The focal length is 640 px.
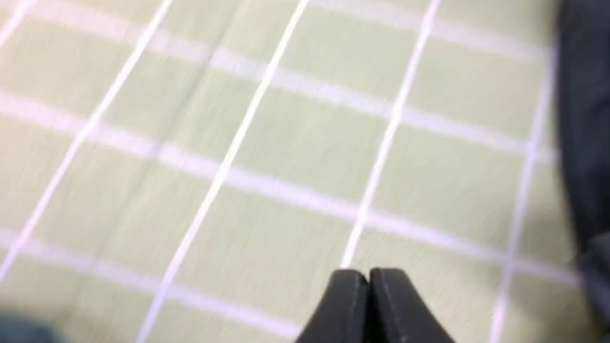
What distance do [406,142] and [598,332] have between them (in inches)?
3.16

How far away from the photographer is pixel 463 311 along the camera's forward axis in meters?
0.180

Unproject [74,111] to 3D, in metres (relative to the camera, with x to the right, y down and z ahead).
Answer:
(-0.078, -0.020, 0.223)

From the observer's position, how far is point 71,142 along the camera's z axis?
0.712 feet

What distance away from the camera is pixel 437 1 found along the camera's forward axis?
0.236 metres

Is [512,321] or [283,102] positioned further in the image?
[283,102]

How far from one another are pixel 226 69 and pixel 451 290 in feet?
0.355

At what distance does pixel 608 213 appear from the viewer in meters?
0.193

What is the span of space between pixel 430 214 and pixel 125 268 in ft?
0.305

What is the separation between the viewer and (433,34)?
0.229m

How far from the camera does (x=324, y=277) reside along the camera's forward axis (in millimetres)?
189

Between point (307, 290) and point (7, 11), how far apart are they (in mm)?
158

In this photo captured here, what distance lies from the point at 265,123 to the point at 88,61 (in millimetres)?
70

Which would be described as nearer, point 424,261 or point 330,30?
point 424,261

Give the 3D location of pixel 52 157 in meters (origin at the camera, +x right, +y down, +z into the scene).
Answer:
(-0.082, -0.005, 0.215)

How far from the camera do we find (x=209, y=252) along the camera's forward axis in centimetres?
19.4

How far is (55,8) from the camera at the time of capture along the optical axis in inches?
9.67

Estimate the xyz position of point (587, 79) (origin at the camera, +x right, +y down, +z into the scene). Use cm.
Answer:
(9.9, -3.2, 21.6)

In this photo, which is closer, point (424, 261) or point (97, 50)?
point (424, 261)

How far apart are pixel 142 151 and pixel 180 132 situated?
0.014 metres

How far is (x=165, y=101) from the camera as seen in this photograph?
22.2cm
